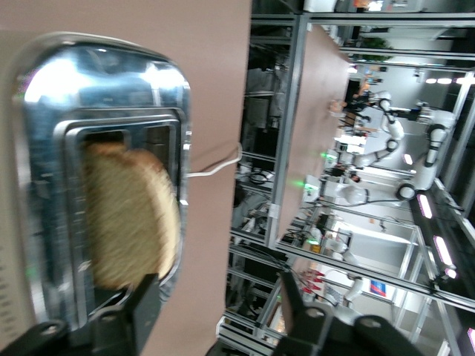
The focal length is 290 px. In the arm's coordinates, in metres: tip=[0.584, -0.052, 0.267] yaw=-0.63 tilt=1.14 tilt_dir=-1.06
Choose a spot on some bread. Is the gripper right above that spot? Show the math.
Bread: at (132, 216)
Where the gripper would land: (116, 241)
Error right in the image ≈ 0.011 m
Error up in the image ≈ 0.018 m
Image right, in the arm's axes = (cos(yaw), sin(yaw)) = (cos(-0.63), sin(-0.63)) = (0.808, -0.589)
Image up, in the arm's axes = (-sin(yaw), cos(yaw)) = (0.589, 0.808)
Move = error right × image right + error up × image up = 0.011 × (0.808, -0.589) + 0.018 × (0.589, 0.808) = (0.019, 0.008) m
New position = tip + move = (0.584, -0.052) + (0.019, 0.008) = (0.603, -0.044) m
Distance to move = √(0.019² + 0.008²) = 0.021 m
Lined up (within 0.02 m)? 0.021 ≥ 0.02, so no
